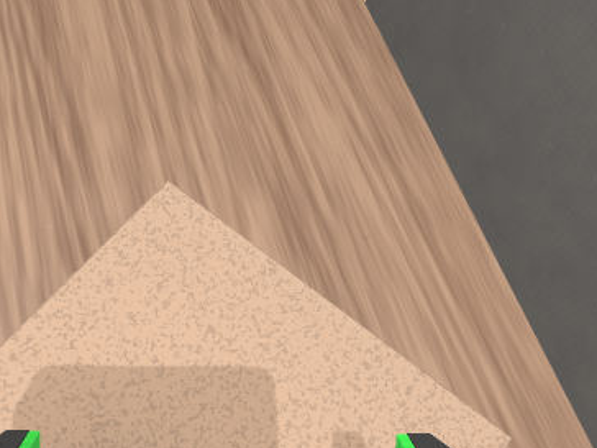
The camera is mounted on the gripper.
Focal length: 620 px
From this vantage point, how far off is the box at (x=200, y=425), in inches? 7.5 inches
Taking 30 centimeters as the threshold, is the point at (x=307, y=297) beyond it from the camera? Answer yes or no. no
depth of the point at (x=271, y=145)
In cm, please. 33.3 centimeters
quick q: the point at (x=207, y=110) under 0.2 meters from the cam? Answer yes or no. no
